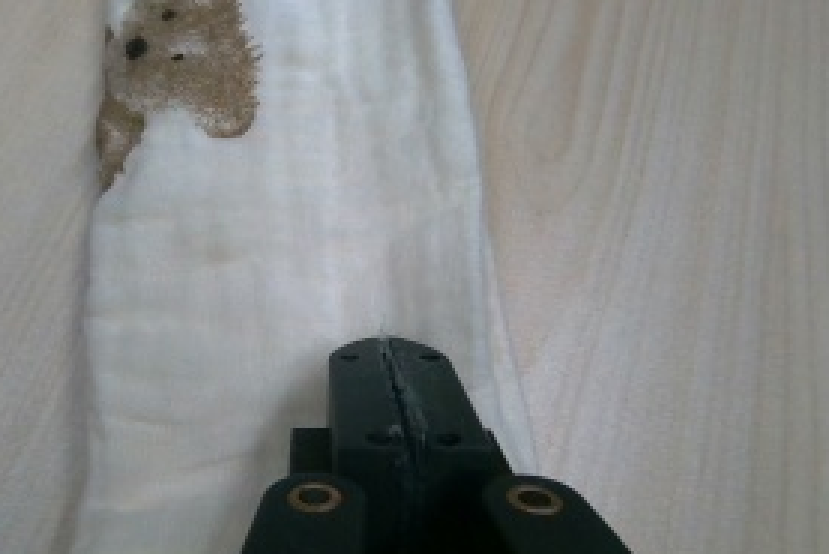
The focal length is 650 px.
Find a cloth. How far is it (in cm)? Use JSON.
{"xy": [288, 241], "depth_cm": 12.9}
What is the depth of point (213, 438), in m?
0.12
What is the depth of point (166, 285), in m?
0.12
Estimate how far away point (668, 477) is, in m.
0.12
